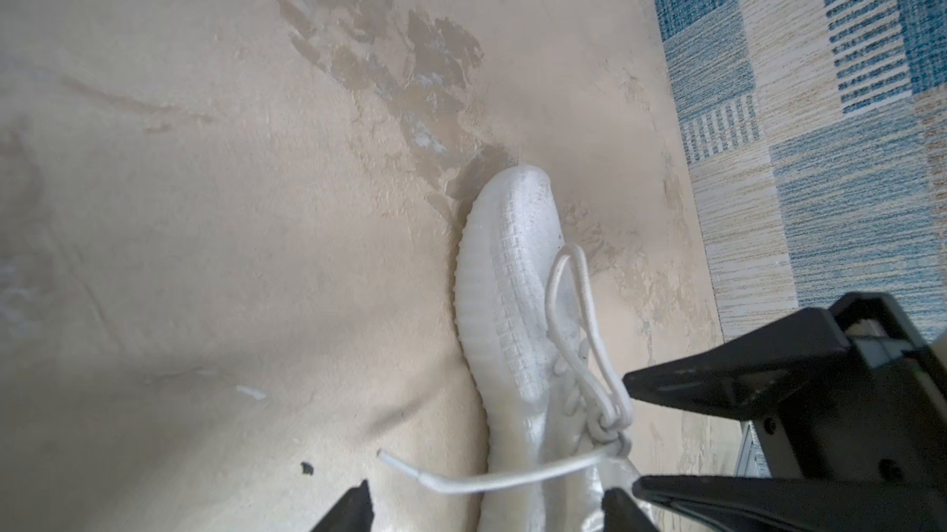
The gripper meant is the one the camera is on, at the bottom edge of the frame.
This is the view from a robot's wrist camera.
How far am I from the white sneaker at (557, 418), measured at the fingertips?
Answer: 8 centimeters.
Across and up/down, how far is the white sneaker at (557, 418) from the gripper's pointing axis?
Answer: Right: 3 centimeters and down: 3 centimeters.
